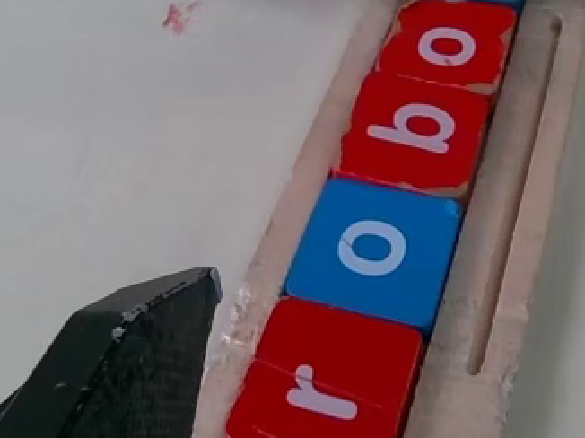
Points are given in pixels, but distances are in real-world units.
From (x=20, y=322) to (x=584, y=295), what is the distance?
120 millimetres

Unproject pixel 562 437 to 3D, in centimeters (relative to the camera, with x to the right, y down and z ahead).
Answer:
(5.2, 4.2, 12.9)

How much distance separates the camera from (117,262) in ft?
0.533

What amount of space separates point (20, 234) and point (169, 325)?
0.096 meters

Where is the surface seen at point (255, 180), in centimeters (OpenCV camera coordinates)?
(-0.8, -0.9, 16.7)

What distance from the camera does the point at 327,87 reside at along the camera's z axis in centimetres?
17.9

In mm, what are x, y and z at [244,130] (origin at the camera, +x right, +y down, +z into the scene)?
(-11, -21, 175)

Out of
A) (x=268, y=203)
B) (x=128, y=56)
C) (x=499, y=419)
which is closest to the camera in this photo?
(x=499, y=419)

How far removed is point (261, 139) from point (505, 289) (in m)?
0.068

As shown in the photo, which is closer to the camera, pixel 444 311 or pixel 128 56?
pixel 444 311

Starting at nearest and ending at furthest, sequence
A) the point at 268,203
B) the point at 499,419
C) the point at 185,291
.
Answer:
the point at 185,291
the point at 499,419
the point at 268,203

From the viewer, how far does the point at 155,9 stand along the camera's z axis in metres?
0.200

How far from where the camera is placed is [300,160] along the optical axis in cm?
16.5

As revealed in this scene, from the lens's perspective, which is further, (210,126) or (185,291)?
(210,126)

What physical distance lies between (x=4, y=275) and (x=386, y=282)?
84mm

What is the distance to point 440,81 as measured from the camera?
0.170 metres

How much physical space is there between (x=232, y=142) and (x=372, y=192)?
3.8 centimetres

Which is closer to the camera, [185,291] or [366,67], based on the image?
[185,291]

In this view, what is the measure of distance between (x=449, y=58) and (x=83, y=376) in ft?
0.432

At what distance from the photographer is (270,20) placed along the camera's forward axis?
0.193 m

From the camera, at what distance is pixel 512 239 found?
150mm

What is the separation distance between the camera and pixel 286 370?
13.7cm

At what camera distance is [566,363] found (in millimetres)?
136
